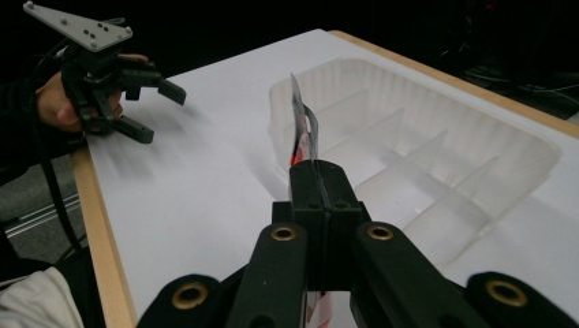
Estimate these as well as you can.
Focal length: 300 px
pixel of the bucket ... Can't see any bucket
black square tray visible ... False
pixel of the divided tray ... column 437, row 137
